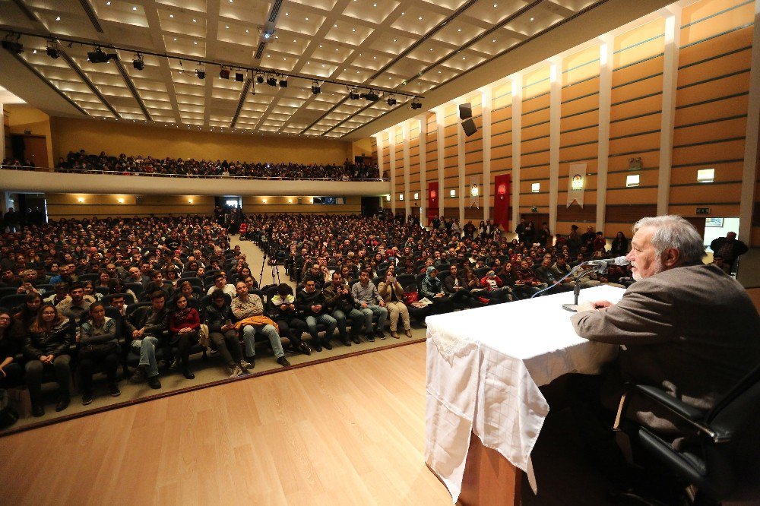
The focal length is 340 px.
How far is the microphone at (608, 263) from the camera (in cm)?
193.8
